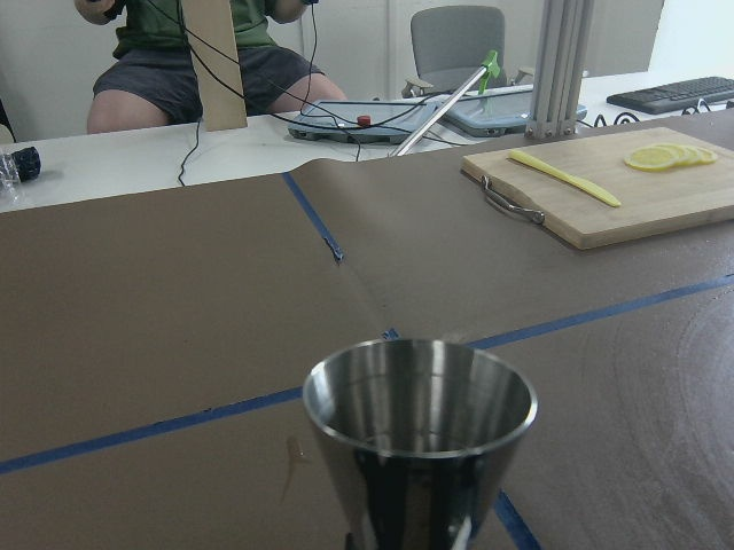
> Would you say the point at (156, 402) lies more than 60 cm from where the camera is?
No
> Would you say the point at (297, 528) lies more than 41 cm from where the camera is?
No
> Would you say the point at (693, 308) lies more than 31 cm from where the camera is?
Yes
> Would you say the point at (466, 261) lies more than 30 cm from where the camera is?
Yes
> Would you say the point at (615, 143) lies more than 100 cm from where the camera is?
No
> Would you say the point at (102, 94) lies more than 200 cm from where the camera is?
No
